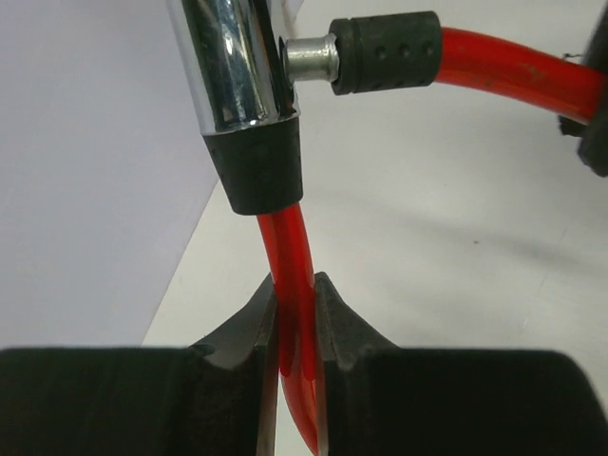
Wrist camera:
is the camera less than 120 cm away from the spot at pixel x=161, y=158 yes
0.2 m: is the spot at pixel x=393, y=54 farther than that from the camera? no
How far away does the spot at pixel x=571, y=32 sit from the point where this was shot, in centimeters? 30.5
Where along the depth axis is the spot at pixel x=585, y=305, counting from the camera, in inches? 9.6
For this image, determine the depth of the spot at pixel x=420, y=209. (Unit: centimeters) 34.2
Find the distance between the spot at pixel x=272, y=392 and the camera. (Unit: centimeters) 9.2
